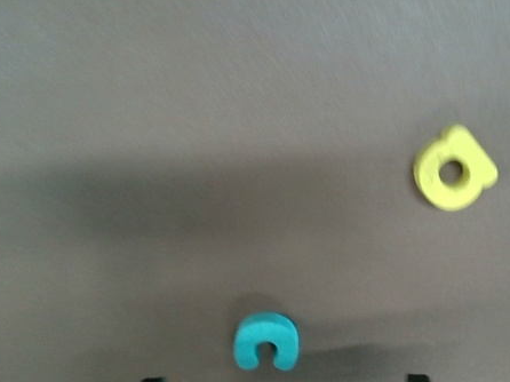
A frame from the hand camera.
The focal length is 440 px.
How wide does the small yellow letter measure?
A. 0.013 meters
B. 0.046 meters
C. 0.007 meters
D. 0.025 meters
D
